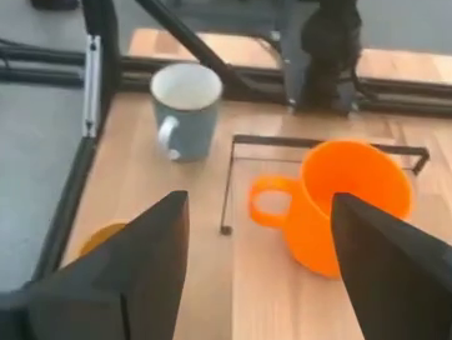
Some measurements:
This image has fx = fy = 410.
How wide is the teal mug at pixel column 186, row 85 where the fingers would close on it? (in centimeters) Around 8.1 centimeters
What's your best estimate of how long the teal mug at pixel column 186, row 85 is? (in centimeters) Around 13.6 centimeters
For the teal mug at pixel column 186, row 85 and the orange mug at pixel column 347, row 166, whose distance to the camera is larger? The teal mug
The teal mug at pixel column 186, row 85 from the orange mug at pixel column 347, row 166, distance? (in centimeters) Around 26.8 centimeters
